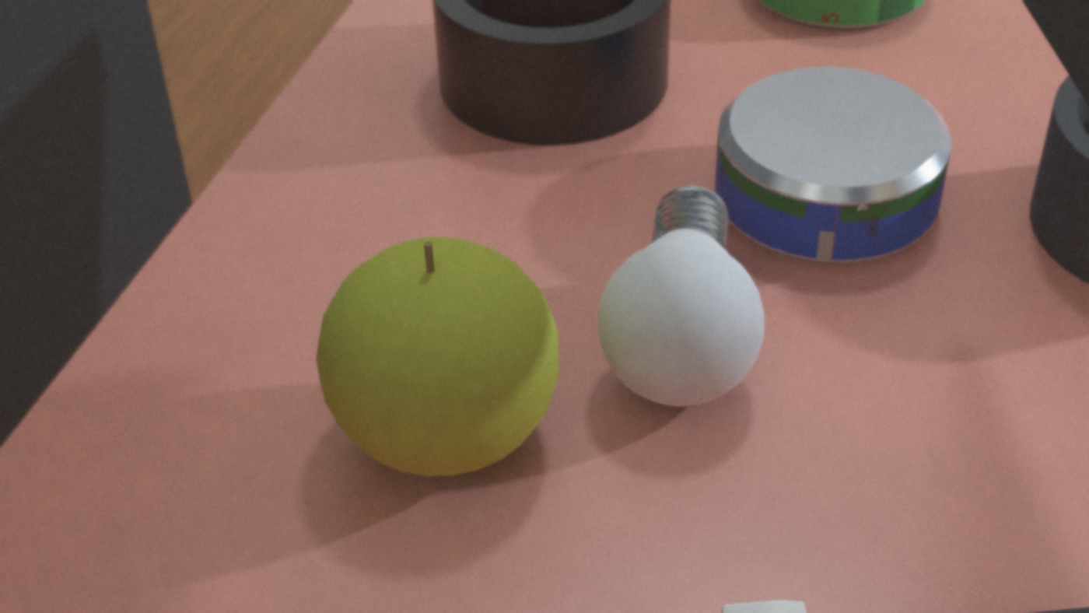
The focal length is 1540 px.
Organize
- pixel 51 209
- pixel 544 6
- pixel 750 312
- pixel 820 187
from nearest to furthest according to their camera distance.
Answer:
pixel 750 312
pixel 820 187
pixel 544 6
pixel 51 209

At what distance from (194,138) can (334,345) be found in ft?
5.807

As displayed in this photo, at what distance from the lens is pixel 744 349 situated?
1.582ft

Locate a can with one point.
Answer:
(831, 164)

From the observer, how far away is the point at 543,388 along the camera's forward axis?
0.464 meters

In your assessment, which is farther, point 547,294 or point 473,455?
point 547,294

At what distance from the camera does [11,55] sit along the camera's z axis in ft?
2.649

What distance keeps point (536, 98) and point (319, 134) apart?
0.093 meters

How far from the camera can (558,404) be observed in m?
0.511

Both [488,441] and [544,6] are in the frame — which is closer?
[488,441]

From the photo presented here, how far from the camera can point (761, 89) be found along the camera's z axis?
0.586m

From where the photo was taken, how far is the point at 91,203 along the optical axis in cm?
90.8

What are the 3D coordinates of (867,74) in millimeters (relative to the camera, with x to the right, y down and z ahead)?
(124, -89, 592)

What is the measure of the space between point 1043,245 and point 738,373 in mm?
151

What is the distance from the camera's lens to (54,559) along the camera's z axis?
1.533 feet

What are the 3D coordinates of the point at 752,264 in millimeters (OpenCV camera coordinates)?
(76, -15, 563)

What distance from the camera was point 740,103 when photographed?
22.79 inches

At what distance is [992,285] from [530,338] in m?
0.190
